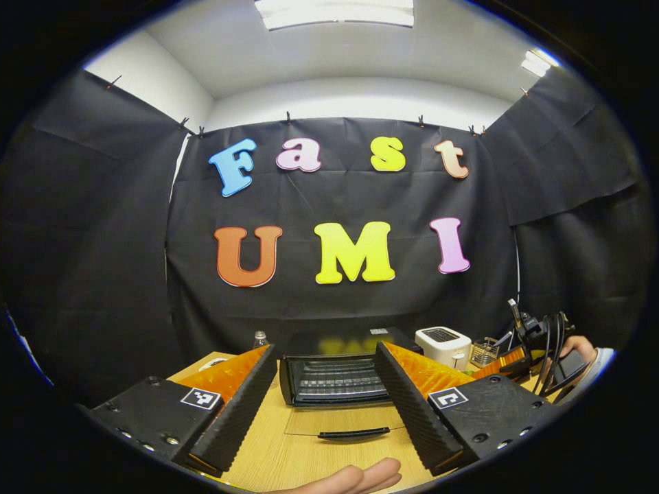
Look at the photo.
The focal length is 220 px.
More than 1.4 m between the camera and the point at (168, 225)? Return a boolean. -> false
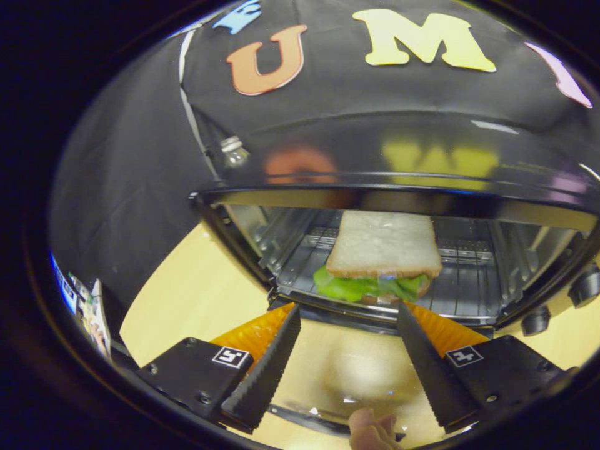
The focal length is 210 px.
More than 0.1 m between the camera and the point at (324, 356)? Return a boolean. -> true
